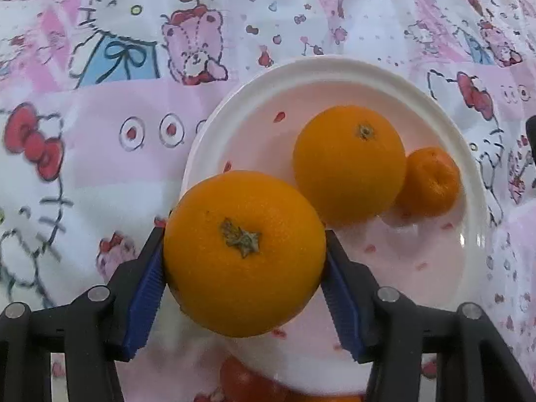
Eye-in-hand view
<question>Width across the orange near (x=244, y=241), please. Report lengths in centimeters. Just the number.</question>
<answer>5</answer>
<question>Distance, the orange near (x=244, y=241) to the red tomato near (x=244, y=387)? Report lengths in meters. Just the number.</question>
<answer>0.09</answer>
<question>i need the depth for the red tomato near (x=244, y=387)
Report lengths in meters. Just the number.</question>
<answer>0.12</answer>
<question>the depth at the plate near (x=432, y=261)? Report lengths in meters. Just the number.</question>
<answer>0.16</answer>
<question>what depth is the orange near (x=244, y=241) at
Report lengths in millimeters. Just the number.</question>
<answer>87</answer>
